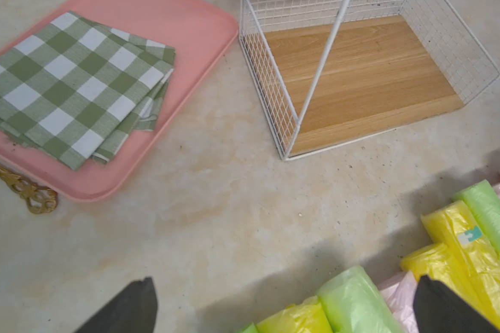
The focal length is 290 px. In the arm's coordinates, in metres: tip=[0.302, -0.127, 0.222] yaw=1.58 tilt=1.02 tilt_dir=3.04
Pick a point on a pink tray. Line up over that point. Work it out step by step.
Pink tray: at (129, 0)
Going straight down, the gripper lands at: (239, 305)
Offset right in the image: about -0.185 m
Offset up in the image: about 0.359 m
Image right, in the arm's axes = (cos(yaw), sin(yaw)) = (cos(1.58), sin(1.58)) = (-0.009, 1.000)
Image up, in the arm's axes = (-sin(yaw), cos(yaw)) = (-1.000, -0.009)
Move = offset right * image right + offset up * image up = -0.185 * (-0.009, 1.000) + 0.359 * (-1.000, -0.009) = (-0.357, -0.188) m
Goal = tip + move = (0.302, -0.127) + (-0.357, -0.188) = (-0.055, -0.315) m
Distance to move = sqrt((-0.357)^2 + (-0.188)^2) = 0.403 m
Already lined up (within 0.02 m)? 0.403 >= 0.02, so no
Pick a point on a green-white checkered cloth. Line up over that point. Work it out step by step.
Green-white checkered cloth: at (75, 87)
Going straight down, the gripper lands at: (239, 305)
Offset right in the image: about -0.201 m
Offset up in the image: about 0.201 m
Image right, in the arm's axes = (cos(yaw), sin(yaw)) = (cos(1.58), sin(1.58)) = (-0.009, 1.000)
Image up, in the arm's axes = (-sin(yaw), cos(yaw)) = (-1.000, -0.009)
Move = offset right * image right + offset up * image up = -0.201 * (-0.009, 1.000) + 0.201 * (-1.000, -0.009) = (-0.199, -0.203) m
Goal = tip + move = (0.302, -0.127) + (-0.199, -0.203) = (0.103, -0.330) m
Distance to move = sqrt((-0.199)^2 + (-0.203)^2) = 0.284 m
Already lined up (within 0.02 m)? 0.284 >= 0.02, so no
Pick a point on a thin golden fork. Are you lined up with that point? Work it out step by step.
Thin golden fork: at (38, 195)
Going straight down, the gripper lands at: (239, 305)
Offset right in the image: about -0.204 m
Offset up in the image: about 0.087 m
Image right, in the arm's axes = (cos(yaw), sin(yaw)) = (cos(1.58), sin(1.58)) = (-0.009, 1.000)
Image up, in the arm's axes = (-sin(yaw), cos(yaw)) = (-1.000, -0.009)
Move = offset right * image right + offset up * image up = -0.204 * (-0.009, 1.000) + 0.087 * (-1.000, -0.009) = (-0.085, -0.205) m
Goal = tip + move = (0.302, -0.127) + (-0.085, -0.205) = (0.217, -0.332) m
Distance to move = sqrt((-0.085)^2 + (-0.205)^2) = 0.222 m
Lined up (within 0.02 m)? 0.222 >= 0.02, so no
